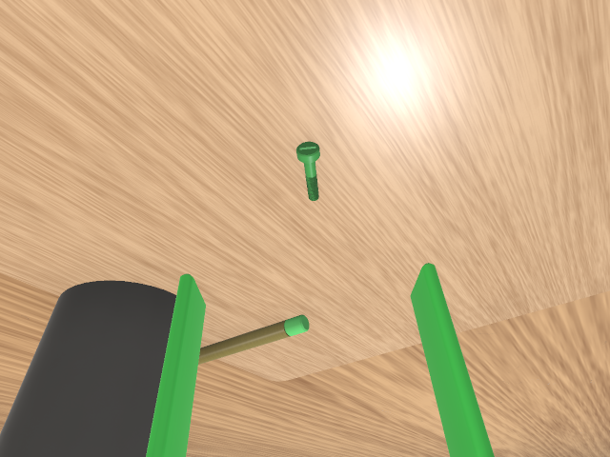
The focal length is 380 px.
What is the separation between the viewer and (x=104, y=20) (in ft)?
0.39

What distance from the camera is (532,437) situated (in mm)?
649

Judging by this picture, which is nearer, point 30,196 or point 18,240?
point 30,196

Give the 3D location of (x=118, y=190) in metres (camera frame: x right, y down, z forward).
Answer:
(-0.085, -0.017, 0.174)

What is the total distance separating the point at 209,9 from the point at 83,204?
11.3 cm

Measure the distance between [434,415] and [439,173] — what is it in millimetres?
451

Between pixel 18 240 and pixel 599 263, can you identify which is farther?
pixel 599 263

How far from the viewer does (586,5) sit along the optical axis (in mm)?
120

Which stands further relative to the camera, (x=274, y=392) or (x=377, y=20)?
(x=274, y=392)

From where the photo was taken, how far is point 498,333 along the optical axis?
1.026ft

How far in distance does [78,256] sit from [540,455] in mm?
975

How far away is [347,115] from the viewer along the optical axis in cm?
14.8

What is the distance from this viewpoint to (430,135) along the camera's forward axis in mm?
156

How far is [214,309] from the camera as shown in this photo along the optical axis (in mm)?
263

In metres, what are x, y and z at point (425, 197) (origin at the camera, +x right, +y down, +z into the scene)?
(0.058, -0.015, 0.184)

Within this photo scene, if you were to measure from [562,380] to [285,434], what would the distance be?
37.3 cm

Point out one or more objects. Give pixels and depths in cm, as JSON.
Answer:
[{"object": "mug", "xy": [93, 374], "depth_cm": 19.5}, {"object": "bolt", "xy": [309, 158], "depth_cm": 15.1}, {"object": "marker", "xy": [254, 338], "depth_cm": 28.0}]

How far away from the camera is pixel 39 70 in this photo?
130mm
